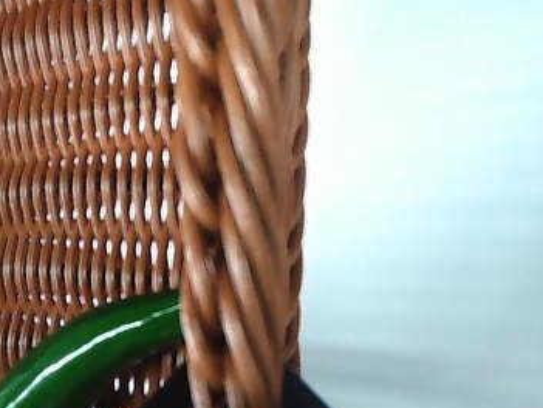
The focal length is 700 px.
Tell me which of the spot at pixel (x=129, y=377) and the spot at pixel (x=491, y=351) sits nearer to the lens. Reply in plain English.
Should be the spot at pixel (x=129, y=377).
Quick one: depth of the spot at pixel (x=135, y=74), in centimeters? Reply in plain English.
21.1 centimetres or so.
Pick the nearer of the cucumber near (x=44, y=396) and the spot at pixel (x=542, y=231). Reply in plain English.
It's the cucumber near (x=44, y=396).
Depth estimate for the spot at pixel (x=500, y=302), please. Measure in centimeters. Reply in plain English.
Looks like 28.1 centimetres.
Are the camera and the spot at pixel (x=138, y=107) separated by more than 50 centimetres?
nope
